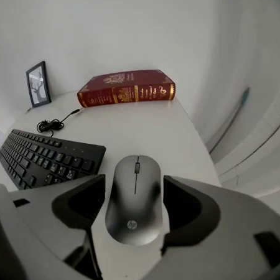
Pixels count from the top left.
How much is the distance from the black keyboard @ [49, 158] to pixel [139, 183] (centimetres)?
15.2cm

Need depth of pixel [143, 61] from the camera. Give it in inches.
11.2in

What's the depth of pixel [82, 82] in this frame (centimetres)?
32.3cm

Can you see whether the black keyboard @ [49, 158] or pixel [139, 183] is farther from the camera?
the black keyboard @ [49, 158]

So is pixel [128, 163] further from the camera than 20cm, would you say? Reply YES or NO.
NO

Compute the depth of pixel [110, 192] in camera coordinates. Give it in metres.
0.121m

